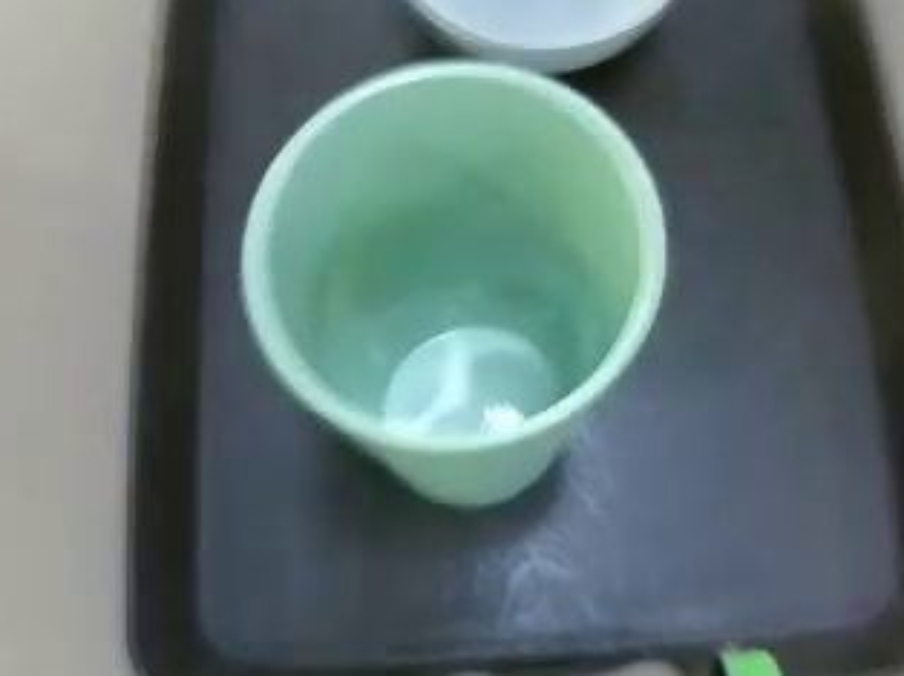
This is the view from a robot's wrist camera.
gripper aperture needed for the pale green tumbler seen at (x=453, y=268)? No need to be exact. 9cm
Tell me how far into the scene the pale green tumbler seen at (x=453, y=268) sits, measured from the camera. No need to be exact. 32cm
